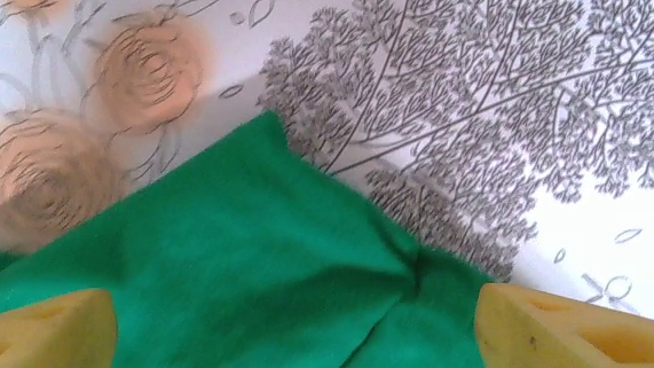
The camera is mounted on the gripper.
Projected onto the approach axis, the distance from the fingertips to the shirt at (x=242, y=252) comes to 0.017 meters.
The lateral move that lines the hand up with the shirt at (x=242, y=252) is 0.013 meters to the left.
